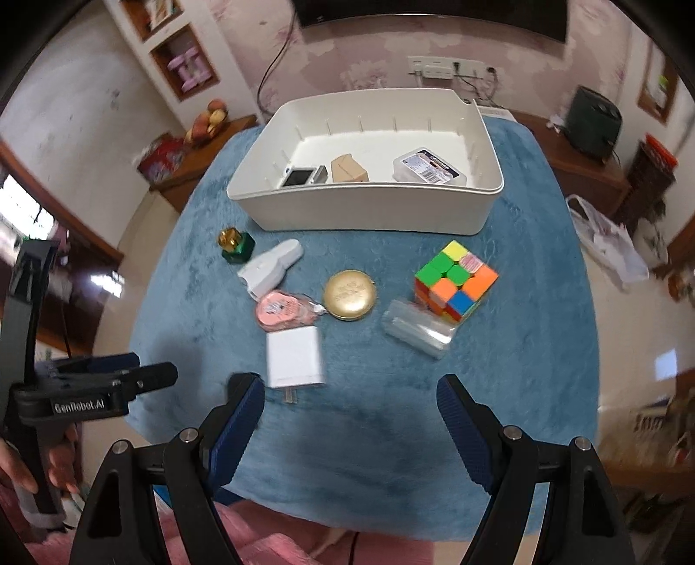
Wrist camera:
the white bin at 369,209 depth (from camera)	27cm.
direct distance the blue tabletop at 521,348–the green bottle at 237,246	35cm.
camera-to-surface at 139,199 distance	160cm.
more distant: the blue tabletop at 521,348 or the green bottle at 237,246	The green bottle.
